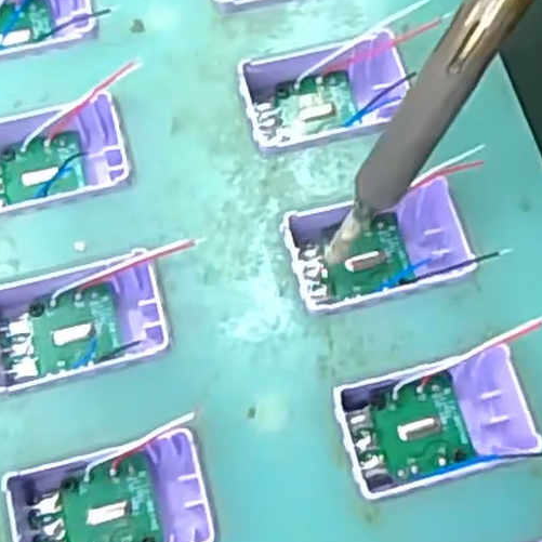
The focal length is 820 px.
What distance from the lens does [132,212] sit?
0.15 m

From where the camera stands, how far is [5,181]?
156 millimetres

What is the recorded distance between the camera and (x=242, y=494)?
0.13 m

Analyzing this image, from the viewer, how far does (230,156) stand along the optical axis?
0.496ft

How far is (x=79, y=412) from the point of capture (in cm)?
13.6

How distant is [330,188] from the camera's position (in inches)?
5.89

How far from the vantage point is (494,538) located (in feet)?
0.43

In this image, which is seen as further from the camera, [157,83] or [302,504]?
[157,83]

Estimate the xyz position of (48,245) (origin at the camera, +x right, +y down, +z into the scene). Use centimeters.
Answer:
(-3.9, -0.5, 14.4)

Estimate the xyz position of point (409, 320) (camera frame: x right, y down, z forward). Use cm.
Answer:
(2.4, 0.9, 14.3)

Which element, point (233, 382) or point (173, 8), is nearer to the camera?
point (233, 382)

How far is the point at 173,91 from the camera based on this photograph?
0.15 meters

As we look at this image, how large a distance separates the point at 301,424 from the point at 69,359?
0.04 metres

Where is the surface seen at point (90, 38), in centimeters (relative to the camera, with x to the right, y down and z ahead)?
(-3.5, -4.5, 15.8)

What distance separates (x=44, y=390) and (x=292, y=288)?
0.149ft

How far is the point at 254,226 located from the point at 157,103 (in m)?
0.03

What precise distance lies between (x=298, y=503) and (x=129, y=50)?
0.09m

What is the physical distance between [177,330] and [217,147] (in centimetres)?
3.5

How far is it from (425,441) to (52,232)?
0.07 m

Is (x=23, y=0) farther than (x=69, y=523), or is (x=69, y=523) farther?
(x=23, y=0)

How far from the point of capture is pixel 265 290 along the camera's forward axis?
0.14m
